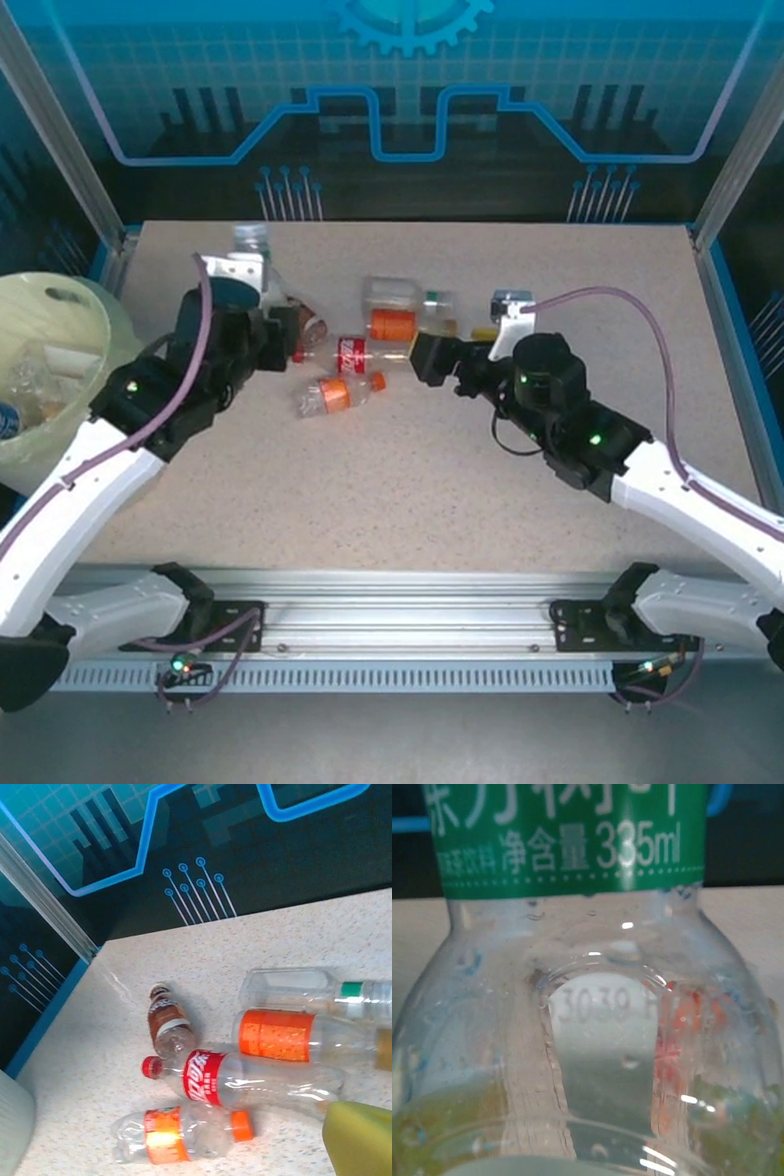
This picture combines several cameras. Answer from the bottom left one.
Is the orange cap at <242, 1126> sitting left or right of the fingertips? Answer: Right.
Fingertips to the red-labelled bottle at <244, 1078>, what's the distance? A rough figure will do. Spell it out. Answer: Twenty-eight centimetres.
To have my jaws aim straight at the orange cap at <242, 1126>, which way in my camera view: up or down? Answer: Down.
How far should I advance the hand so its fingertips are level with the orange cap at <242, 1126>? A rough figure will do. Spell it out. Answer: Eighteen centimetres.
